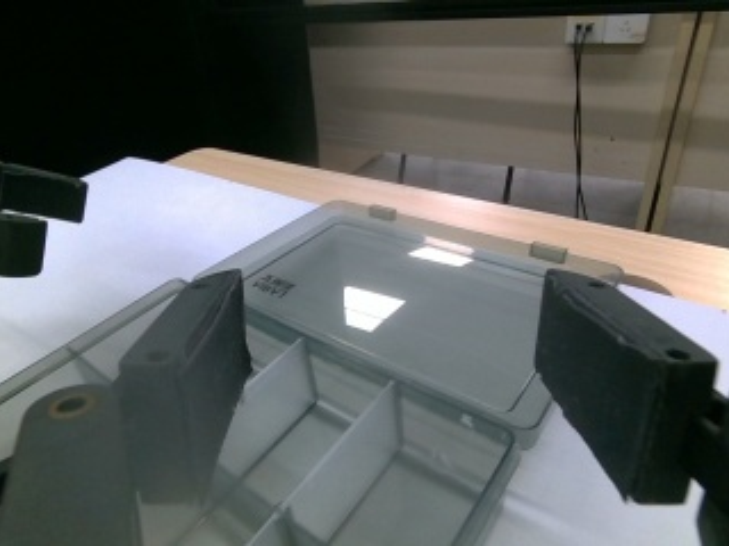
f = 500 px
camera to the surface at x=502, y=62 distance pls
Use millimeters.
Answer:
It's about 1322 mm away.
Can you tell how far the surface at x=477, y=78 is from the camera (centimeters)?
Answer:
Approximately 138.0 cm.
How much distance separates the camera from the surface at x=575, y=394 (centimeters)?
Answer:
Its depth is about 8.5 cm.
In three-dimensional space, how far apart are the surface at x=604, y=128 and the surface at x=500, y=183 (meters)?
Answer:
The distance is about 0.668 m.
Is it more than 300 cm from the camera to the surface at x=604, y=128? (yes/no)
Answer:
No
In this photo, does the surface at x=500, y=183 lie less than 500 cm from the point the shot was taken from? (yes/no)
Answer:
Yes
